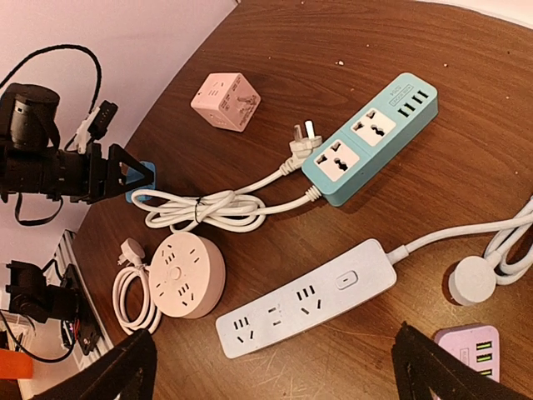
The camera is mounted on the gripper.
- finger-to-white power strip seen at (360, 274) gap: 142 millimetres
